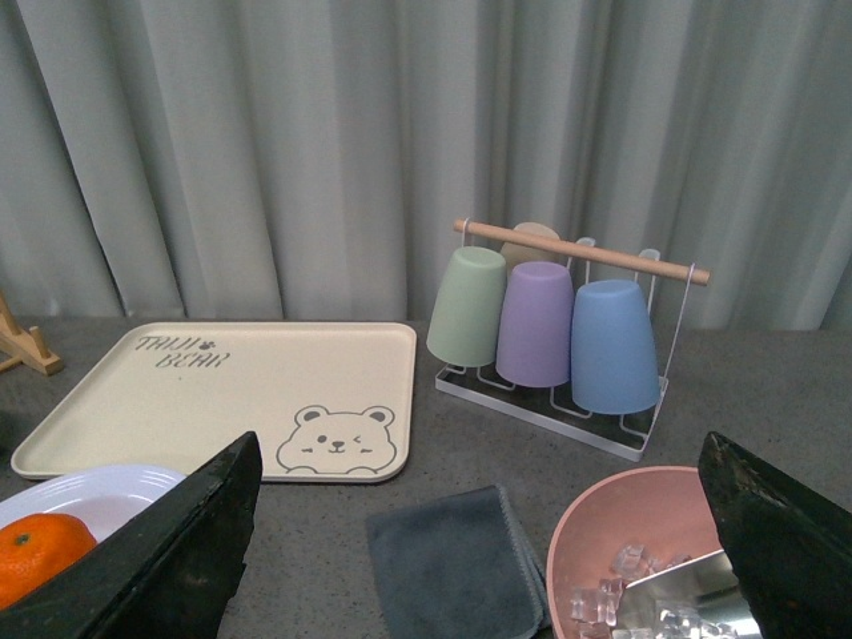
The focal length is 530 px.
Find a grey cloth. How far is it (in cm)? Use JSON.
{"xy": [457, 569], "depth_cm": 40.1}
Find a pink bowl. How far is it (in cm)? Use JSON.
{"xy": [655, 506], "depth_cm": 37.5}
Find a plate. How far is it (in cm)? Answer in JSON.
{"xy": [108, 495], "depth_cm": 44.0}
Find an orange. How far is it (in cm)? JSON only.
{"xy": [40, 545], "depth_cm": 34.8}
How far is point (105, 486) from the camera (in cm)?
44.2
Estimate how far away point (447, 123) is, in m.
0.623
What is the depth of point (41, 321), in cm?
75.3
